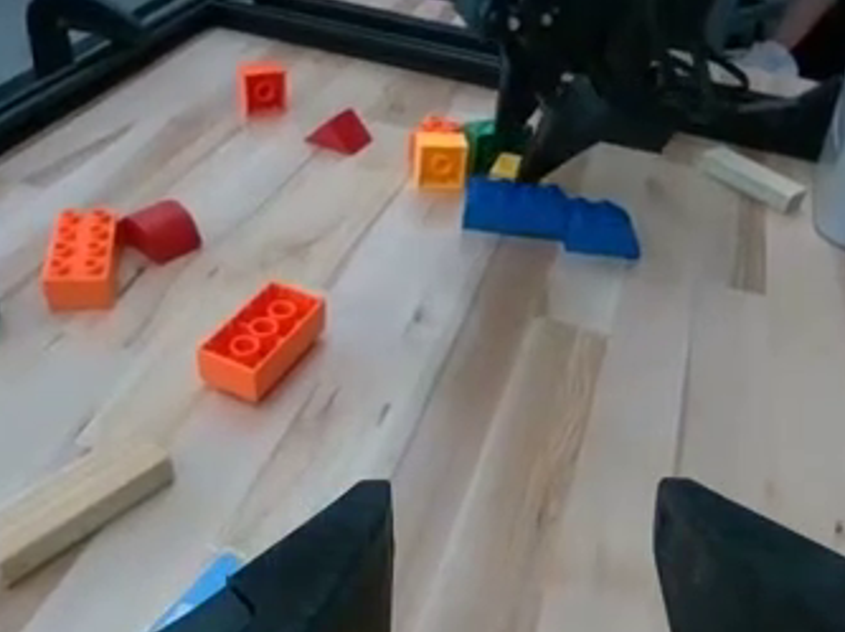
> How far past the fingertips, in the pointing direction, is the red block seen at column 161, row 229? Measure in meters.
approx. 0.36 meters
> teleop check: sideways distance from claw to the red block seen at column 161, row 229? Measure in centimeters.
left 17 centimeters
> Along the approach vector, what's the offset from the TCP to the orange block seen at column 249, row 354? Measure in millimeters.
approx. 261 millimeters
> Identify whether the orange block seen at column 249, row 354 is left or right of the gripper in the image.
left
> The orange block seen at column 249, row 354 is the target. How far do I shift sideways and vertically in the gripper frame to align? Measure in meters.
left 0.10 meters and down 0.06 meters
